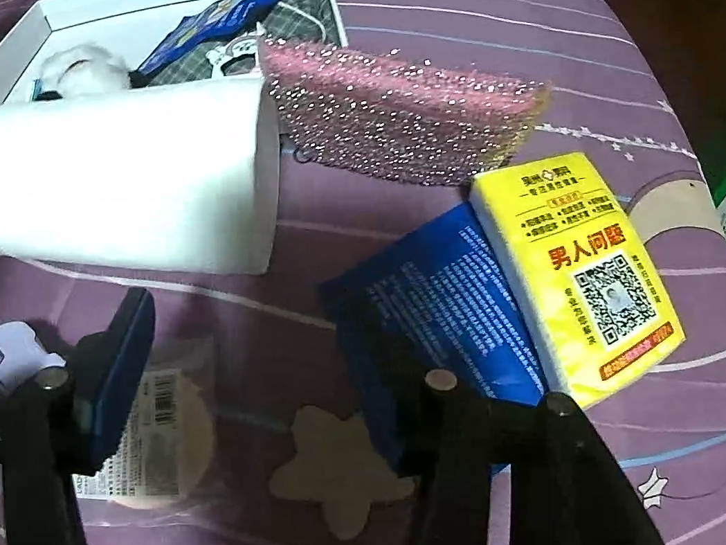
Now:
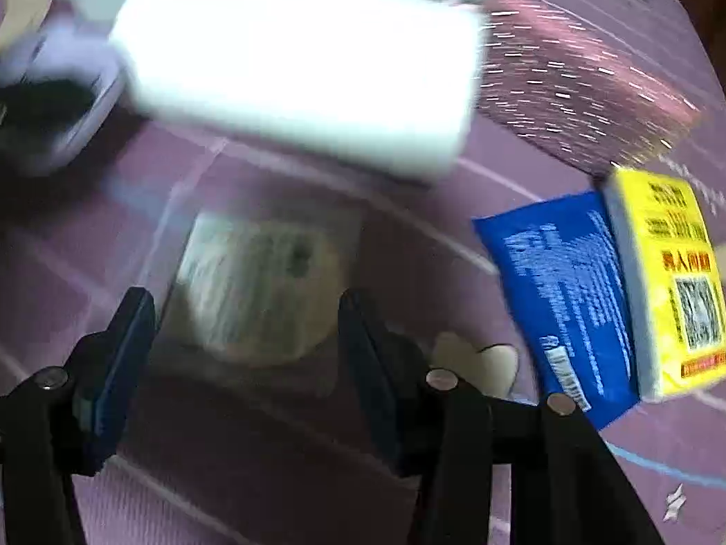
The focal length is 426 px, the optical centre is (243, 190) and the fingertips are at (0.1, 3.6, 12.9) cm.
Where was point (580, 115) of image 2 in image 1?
[407, 142]
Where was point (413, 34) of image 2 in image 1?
[189, 125]
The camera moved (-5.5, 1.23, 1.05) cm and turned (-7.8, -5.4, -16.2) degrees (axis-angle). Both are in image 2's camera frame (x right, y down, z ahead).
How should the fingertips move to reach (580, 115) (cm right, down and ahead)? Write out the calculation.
Same point in image 1: (407, 142)
Lens distortion: too large to triangulate
Depth by eye ~ 12.9 cm
Right of the camera ~ 13.5 cm
Down from the camera ~ -3.0 cm
From the fingertips = (right, down, depth) - fingertips = (13.5, -3.0, 12.9) - (0.1, 3.6, 12.9) = (13.4, -6.6, 0.0) cm
If I closed now, would that point be between the fingertips? no
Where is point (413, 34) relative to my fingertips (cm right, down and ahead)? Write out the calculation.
Same point in image 1: (189, 125)
Lens distortion: too large to triangulate
Depth by eye ~ 12.8 cm
Right of the camera ~ 5.7 cm
Down from the camera ~ -5.2 cm
From the fingertips = (right, down, depth) - fingertips = (5.7, -5.2, 12.8) - (0.1, 3.6, 12.9) = (5.6, -8.8, -0.1) cm
If I closed now, would that point be between the fingertips? no
